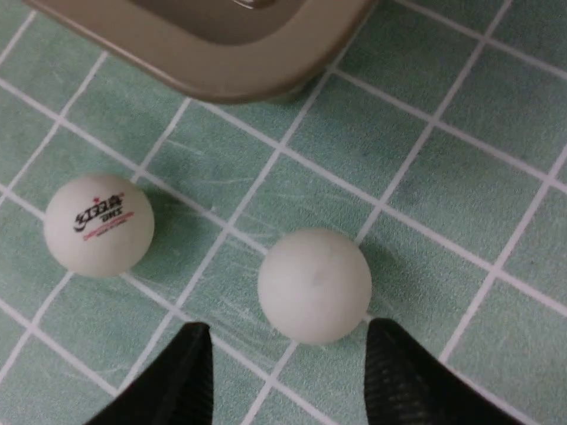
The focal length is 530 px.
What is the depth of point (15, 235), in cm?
23.6
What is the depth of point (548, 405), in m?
0.186
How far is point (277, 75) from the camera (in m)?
0.133
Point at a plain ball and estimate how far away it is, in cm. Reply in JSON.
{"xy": [313, 275], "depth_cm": 17.3}
